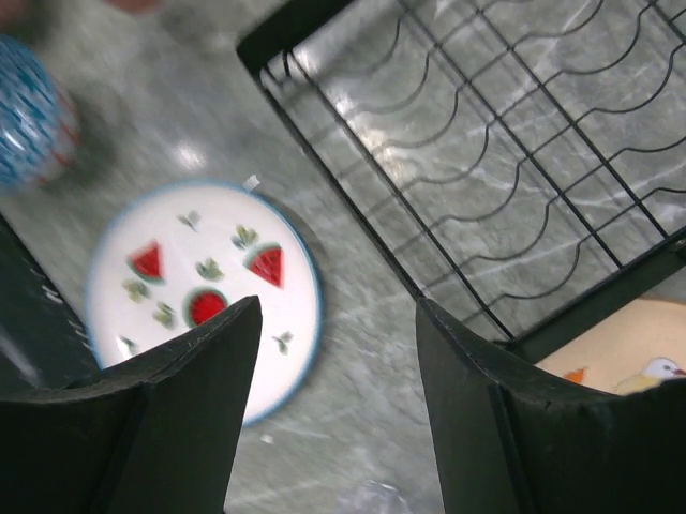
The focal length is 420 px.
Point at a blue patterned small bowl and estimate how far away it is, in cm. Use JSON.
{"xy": [29, 112], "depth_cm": 31.6}
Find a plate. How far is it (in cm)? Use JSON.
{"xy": [196, 246], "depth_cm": 35.7}
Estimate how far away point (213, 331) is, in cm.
10.7
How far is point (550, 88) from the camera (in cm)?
32.0
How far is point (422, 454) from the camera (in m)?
0.337
